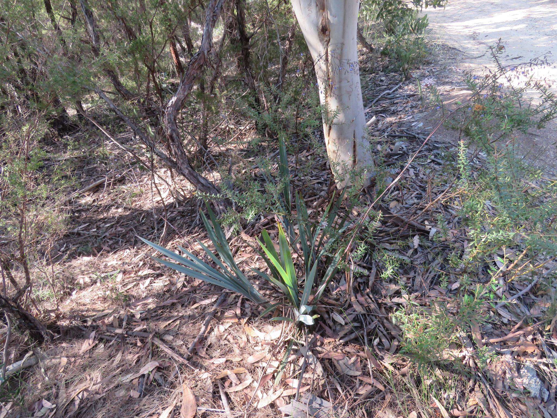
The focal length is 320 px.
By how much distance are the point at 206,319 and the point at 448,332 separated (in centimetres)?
157

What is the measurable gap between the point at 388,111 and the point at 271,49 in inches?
63.1

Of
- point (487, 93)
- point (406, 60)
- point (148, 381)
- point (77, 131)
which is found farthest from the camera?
point (77, 131)

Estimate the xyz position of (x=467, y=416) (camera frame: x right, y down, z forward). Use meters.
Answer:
(0.98, 1.07, 1.67)

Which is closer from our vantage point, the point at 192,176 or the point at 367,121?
the point at 192,176

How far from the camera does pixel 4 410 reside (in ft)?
6.64

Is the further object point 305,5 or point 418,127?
point 418,127

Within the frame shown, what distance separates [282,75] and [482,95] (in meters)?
2.11

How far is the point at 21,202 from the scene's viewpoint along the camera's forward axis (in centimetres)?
248

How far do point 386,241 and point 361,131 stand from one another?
2.92ft

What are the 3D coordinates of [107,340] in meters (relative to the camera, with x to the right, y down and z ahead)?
(-1.25, 0.96, 2.37)

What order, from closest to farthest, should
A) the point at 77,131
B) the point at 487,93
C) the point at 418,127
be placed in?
the point at 487,93 → the point at 418,127 → the point at 77,131

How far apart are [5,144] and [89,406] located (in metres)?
2.20

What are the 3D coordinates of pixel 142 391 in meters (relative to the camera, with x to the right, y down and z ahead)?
(-0.85, 1.14, 2.01)

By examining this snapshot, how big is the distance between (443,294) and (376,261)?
0.49 metres

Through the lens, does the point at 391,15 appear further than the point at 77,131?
No

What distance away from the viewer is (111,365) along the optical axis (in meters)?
2.20

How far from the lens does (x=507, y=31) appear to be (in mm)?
6238

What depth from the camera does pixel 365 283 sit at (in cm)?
228

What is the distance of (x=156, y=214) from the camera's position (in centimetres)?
353

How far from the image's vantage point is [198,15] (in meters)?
4.04

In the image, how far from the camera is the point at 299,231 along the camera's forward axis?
2178 mm

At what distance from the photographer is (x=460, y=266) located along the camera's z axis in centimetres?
215
